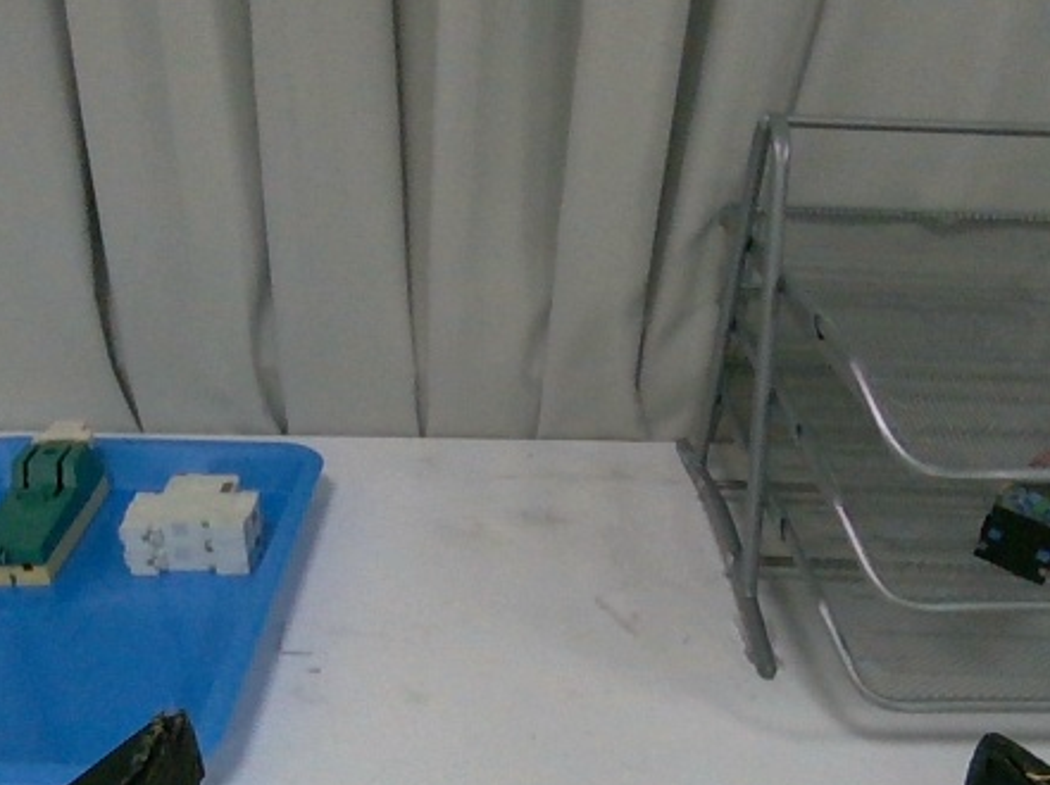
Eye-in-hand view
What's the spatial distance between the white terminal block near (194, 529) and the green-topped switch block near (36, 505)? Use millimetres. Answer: About 111 mm
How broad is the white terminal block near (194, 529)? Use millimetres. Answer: About 84 mm
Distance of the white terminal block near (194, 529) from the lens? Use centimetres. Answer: About 57.7 cm
